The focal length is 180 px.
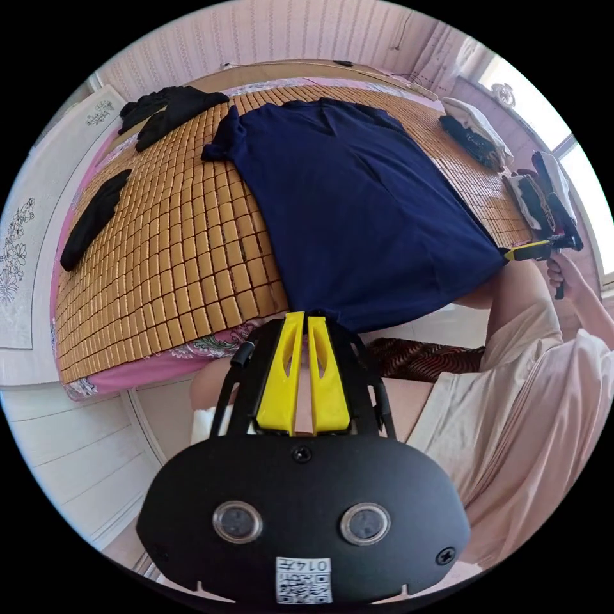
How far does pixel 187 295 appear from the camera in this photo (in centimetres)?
27.6

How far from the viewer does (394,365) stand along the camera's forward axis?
57.2 cm

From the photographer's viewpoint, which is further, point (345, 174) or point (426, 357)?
point (426, 357)

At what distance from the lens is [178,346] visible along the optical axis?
0.884 ft

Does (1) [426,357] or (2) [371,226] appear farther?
(1) [426,357]

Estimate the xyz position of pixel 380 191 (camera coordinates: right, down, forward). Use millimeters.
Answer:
(152, -261, 315)

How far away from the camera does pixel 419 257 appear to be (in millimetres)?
305

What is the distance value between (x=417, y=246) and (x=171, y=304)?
0.483m

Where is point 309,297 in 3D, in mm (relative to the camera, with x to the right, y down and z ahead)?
(0, -26, 279)

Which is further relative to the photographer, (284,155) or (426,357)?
(426,357)

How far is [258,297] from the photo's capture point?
278 millimetres

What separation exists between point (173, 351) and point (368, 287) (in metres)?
0.371

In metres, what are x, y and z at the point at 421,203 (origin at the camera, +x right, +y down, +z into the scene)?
(0.253, -0.249, 0.314)

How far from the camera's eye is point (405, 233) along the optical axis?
307 millimetres

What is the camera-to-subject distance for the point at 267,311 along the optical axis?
10.95 inches

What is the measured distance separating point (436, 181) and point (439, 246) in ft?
0.696

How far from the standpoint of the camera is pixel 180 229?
289mm

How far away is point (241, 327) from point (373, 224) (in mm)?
300

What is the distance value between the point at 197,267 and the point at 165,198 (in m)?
0.238

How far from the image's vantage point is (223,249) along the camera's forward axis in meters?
0.287

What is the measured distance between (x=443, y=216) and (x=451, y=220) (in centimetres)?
2.7
